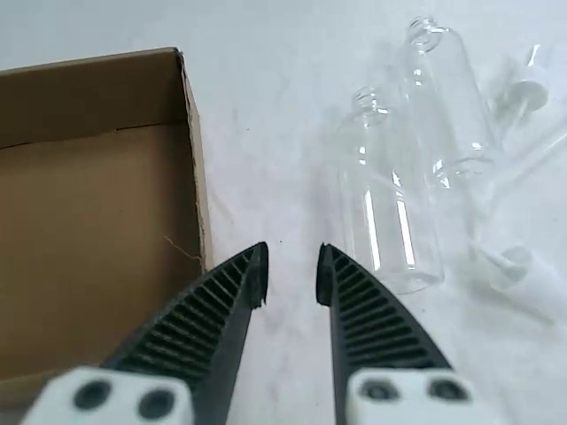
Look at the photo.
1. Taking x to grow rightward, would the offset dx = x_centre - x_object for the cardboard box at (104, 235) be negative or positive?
Positive.
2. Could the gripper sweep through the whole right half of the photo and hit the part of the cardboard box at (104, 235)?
No.
